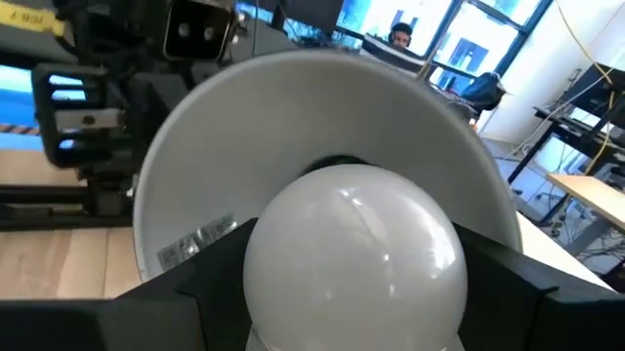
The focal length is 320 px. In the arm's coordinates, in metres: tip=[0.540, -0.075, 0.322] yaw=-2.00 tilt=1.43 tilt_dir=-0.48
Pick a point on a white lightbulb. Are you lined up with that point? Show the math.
White lightbulb: pixel (352, 244)
Going straight down, the gripper lands: below the image
Offset right in the image ~ -0.010 m
Offset up in the image ~ -0.033 m (as if seen from straight overhead; perspective puts the point's pixel above the landing spot)
Image right, in the arm's axes = (cos(yaw), sin(yaw)) = (cos(-2.00), sin(-2.00)) = (-0.416, -0.909)
Image up, in the arm's axes = (-sin(yaw), cos(yaw)) = (0.909, -0.416)
Move = offset right * image right + offset up * image up = -0.010 * (-0.416, -0.909) + (-0.033) * (0.909, -0.416) = (-0.026, 0.023) m
Goal = tip + move = (0.540, -0.075) + (-0.026, 0.023) = (0.514, -0.052) m
Length of the move = sqrt((-0.026)**2 + 0.023**2) = 0.035 m
Lined up (within 0.02 m)? 0.035 >= 0.02, so no
